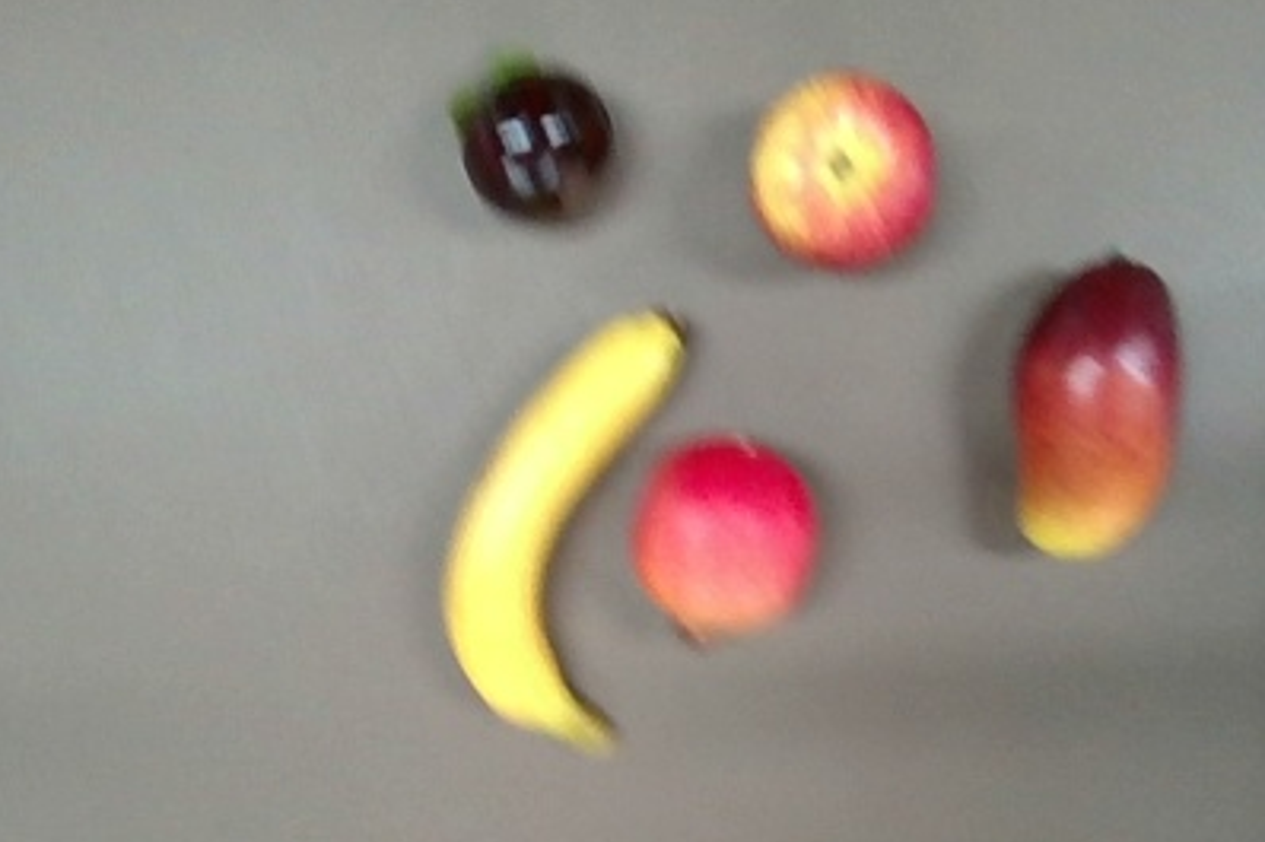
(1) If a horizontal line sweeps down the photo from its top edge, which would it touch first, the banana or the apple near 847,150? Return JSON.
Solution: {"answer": "the apple"}
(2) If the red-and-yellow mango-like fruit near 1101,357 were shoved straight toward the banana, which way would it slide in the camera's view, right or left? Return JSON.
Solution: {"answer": "left"}
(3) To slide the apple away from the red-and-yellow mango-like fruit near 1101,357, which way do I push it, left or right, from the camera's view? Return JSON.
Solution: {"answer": "left"}
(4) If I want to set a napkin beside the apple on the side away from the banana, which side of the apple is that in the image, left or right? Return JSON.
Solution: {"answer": "right"}
